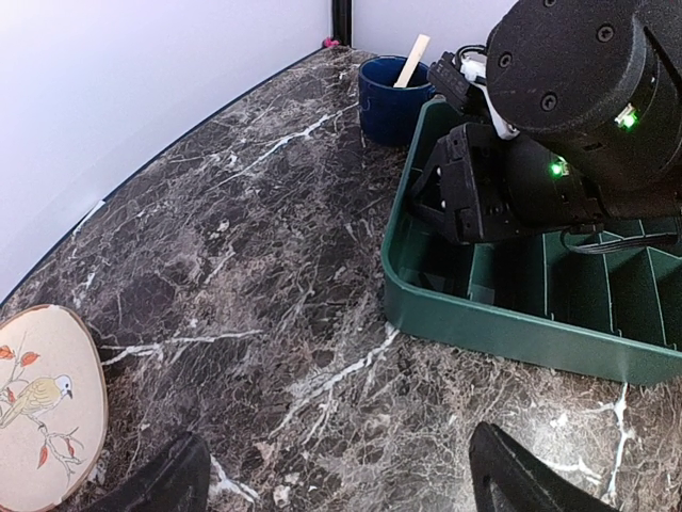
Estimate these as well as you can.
The spot at pixel (298, 417) or the blue cup at pixel (389, 96): which one is farther away from the camera?
=> the blue cup at pixel (389, 96)
The round wooden coaster at pixel (43, 405) or the spot at pixel (484, 202): which one is farther away from the camera?
=> the round wooden coaster at pixel (43, 405)
The green divided tray at pixel (480, 320) or the spot at pixel (532, 123): which one is farther away from the camera?
=> the green divided tray at pixel (480, 320)
The spot at pixel (213, 79) or the spot at pixel (246, 170): which one is farther away from the camera?
=> the spot at pixel (213, 79)
